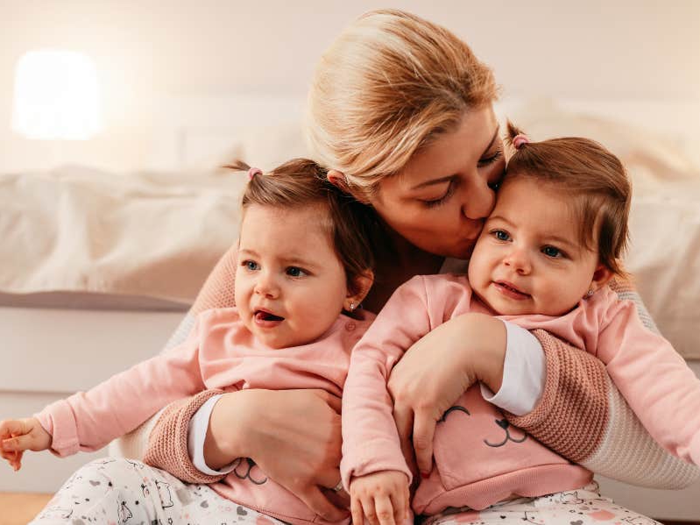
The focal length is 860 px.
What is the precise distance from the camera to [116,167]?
11.6 ft

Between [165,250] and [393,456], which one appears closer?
[393,456]

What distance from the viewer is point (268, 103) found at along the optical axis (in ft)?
11.2

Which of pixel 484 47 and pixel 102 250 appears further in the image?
pixel 484 47

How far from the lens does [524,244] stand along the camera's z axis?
0.91m

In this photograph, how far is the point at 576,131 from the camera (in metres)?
2.65

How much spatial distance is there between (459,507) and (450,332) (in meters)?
0.18

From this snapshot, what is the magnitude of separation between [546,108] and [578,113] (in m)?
0.20

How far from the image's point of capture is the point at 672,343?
1347 millimetres

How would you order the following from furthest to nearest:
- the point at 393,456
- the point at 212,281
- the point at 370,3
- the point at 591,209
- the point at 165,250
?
the point at 370,3 → the point at 165,250 → the point at 212,281 → the point at 591,209 → the point at 393,456

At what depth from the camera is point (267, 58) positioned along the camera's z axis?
11.3 feet

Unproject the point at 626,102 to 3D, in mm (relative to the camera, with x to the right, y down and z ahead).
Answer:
(1095, -634, 3420)

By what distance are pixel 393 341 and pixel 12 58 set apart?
3041 millimetres

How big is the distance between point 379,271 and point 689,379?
1.26 ft

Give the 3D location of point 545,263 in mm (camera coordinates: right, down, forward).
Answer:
(206, 1, 910)

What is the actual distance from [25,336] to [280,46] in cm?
228

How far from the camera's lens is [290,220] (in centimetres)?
93

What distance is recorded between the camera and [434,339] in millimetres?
864

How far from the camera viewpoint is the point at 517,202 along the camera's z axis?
92 centimetres

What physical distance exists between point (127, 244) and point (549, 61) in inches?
96.8

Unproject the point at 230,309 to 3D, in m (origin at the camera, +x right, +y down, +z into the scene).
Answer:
(-0.14, 0.06, 1.01)

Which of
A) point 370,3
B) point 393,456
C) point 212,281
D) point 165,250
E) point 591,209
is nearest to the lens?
point 393,456

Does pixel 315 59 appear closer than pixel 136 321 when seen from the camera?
No
